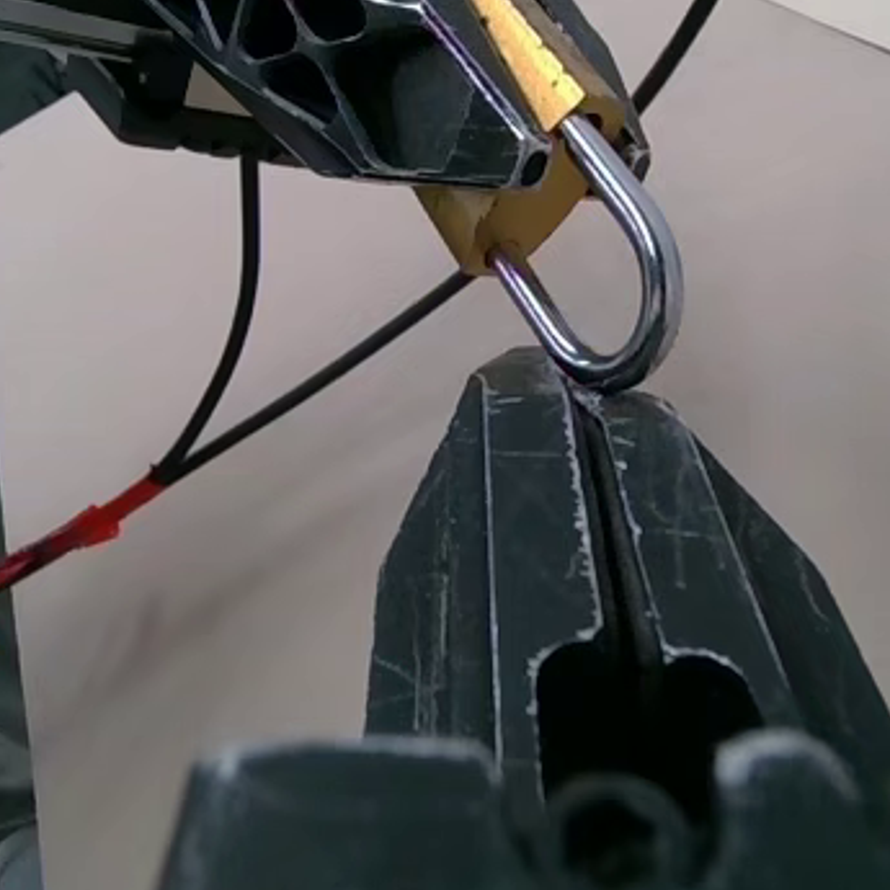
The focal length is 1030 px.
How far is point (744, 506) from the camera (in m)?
0.074
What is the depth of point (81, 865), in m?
0.258
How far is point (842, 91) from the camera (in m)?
0.352
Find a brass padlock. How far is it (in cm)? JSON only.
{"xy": [540, 114], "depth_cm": 9.0}
